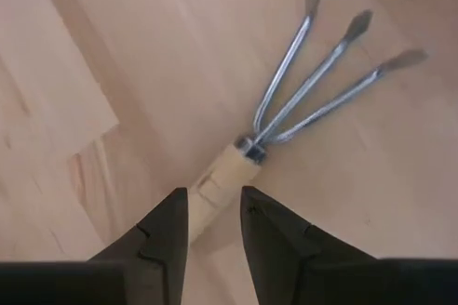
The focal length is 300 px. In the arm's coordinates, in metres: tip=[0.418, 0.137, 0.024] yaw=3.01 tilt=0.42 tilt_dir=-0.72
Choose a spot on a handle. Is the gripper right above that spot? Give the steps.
Handle: pixel (212, 188)
Spot straight below the gripper: (226, 188)
Gap right in the picture ≈ -0.006 m
Gap up in the picture ≈ -0.001 m
Picture right, in the arm's axes = (cos(yaw), sin(yaw)) = (cos(3.01), sin(3.01)) = (-0.991, 0.131)
Picture up, in the arm's axes = (-sin(yaw), cos(yaw)) = (-0.131, -0.991)
Move = gap right × picture right + gap up × picture up = -0.006 × (-0.991, 0.131) + (-0.001) × (-0.131, -0.991) = (0.006, 0.000) m
Target = tip + move = (0.418, 0.137) + (0.006, 0.000) = (0.424, 0.137) m
Distance to move = √(0.006² + 0.000²) = 0.006 m
Lined up (within 0.02 m)? 0.006 < 0.02, so yes
